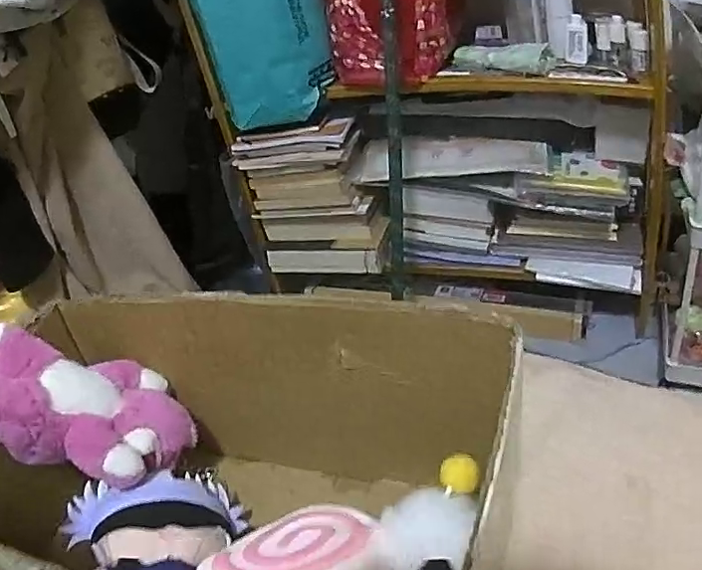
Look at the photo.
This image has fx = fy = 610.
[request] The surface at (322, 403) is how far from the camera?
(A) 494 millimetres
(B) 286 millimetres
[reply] B
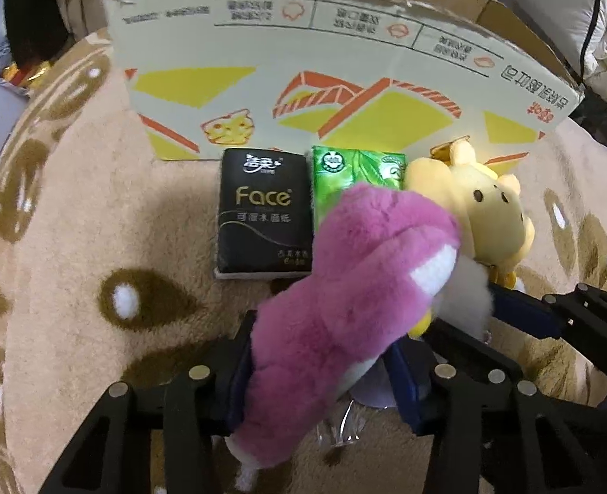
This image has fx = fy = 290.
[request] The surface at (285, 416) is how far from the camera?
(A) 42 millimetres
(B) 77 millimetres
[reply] B
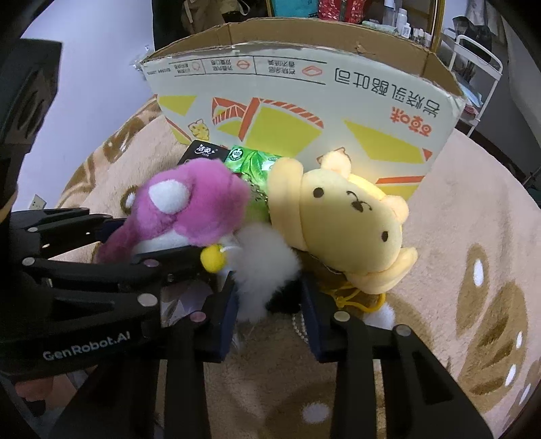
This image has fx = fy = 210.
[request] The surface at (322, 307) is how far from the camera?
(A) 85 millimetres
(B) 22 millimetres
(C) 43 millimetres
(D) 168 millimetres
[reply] A
